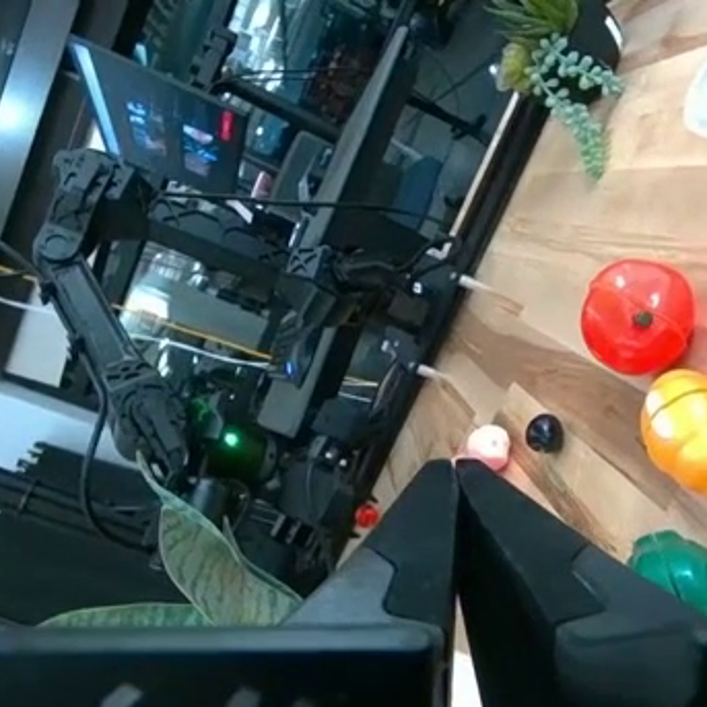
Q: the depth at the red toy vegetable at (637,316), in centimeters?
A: I'd estimate 33.6 centimeters.
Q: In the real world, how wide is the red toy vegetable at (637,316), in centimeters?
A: Around 5.4 centimeters, I'd say.
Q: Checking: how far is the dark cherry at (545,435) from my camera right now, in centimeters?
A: Roughly 42.6 centimeters.
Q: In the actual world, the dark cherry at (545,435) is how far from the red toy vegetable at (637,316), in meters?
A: It's about 0.117 meters.
